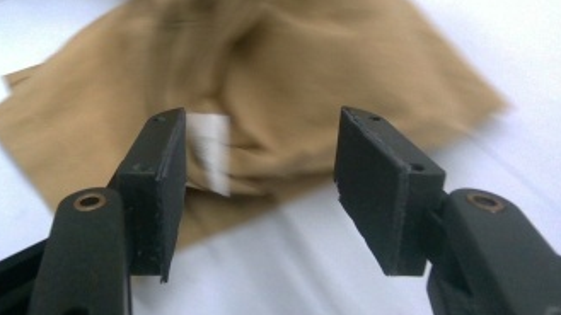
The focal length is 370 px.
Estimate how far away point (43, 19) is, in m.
0.242
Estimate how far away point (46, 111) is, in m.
0.184
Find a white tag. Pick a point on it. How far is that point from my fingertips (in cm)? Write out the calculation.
Where the fingertips would meet: at (257, 136), depth ~ 11.2 cm
White tag: at (208, 155), depth ~ 14.4 cm
Ahead = object depth - fingertip depth = 14.4 - 11.2 = 3.2 cm
Right of the fingertips ~ -1.6 cm
Down from the fingertips ~ 0.9 cm
Total distance = sqrt(ahead**2 + right**2 + down**2) = sqrt(3.2**2 + (-1.6)**2 + 0.9**2) = 3.7 cm
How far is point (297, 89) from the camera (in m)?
0.158
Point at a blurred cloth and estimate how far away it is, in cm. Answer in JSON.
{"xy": [311, 40], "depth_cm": 15.9}
